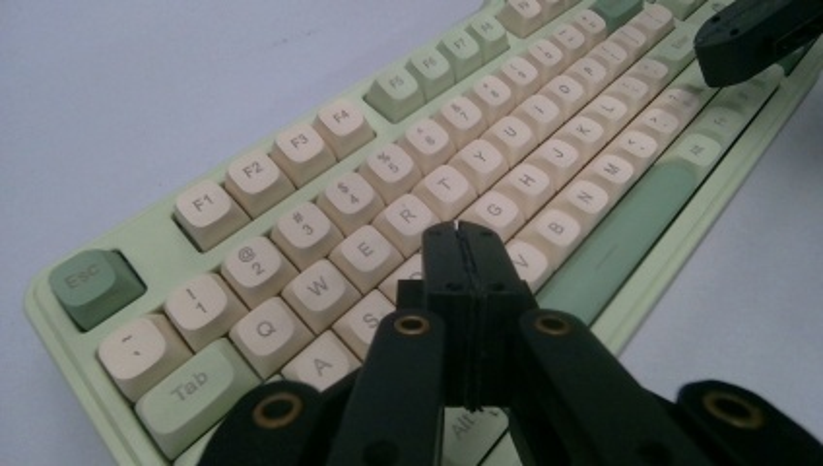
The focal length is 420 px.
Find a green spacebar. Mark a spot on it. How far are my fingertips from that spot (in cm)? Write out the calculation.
Where the fingertips would meet: pixel (447, 261), depth ≈ 11.4 cm
Green spacebar: pixel (585, 284), depth ≈ 13.4 cm
Forward = object depth - fingertip depth = 13.4 - 11.4 = 2.0 cm
Right of the fingertips ≈ 4.6 cm
Down from the fingertips ≈ 0.9 cm
Straight-line distance = √(forward² + right² + down²) = √(2.0² + 4.6² + 0.9²) = 5.1 cm
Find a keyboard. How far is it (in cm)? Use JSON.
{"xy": [546, 131], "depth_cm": 17.1}
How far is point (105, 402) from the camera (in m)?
0.112
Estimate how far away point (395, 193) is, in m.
0.149
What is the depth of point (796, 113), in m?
0.221
